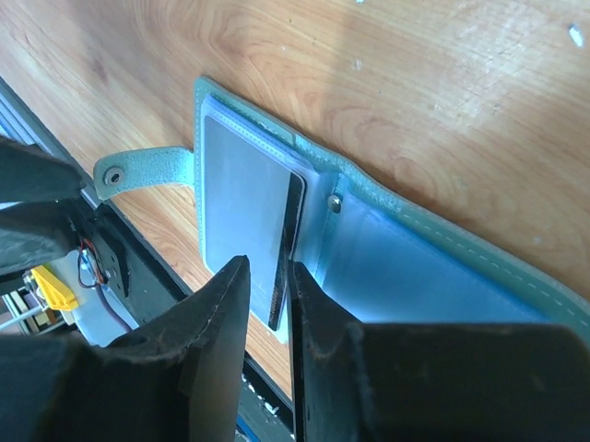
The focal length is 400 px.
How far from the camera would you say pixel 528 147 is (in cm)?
8.6

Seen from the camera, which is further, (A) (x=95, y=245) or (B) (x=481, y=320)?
(A) (x=95, y=245)

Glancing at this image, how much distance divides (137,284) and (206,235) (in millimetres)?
197

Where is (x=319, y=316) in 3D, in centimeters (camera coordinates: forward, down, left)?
(8.9, 2.1, -0.5)

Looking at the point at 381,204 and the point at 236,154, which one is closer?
the point at 381,204

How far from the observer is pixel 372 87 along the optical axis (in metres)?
0.106

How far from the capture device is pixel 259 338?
0.221 metres

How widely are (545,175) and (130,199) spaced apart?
259 millimetres

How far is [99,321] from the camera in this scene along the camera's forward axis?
59.0 cm

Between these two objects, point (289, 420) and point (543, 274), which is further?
point (289, 420)

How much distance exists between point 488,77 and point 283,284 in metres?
0.101

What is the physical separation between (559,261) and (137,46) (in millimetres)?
188

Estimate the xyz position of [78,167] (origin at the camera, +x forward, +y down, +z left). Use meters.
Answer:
(0.349, -0.049, 0.195)

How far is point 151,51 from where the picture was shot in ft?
0.581

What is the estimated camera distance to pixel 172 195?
22.5 cm

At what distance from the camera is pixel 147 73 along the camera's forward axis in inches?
7.39

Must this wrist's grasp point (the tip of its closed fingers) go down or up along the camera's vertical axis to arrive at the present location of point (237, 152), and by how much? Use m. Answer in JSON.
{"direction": "up", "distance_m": 0.042}

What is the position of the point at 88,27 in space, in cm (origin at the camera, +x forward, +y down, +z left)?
(21.3, -10.7, 11.4)

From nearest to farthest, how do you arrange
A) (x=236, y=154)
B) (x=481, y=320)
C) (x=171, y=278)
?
(x=481, y=320)
(x=236, y=154)
(x=171, y=278)

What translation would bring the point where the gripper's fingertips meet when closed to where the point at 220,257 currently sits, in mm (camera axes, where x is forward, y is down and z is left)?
(36, 0, 24)

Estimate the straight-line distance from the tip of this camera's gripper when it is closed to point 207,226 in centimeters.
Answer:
4.7

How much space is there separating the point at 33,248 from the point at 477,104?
0.485 ft

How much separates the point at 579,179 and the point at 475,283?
1.29 inches

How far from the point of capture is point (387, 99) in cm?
10.5

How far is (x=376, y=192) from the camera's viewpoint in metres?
0.115

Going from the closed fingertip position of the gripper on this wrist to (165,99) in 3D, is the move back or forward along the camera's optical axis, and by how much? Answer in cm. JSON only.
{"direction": "forward", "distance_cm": 3.7}

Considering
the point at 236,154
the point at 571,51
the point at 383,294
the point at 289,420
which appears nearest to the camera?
the point at 571,51
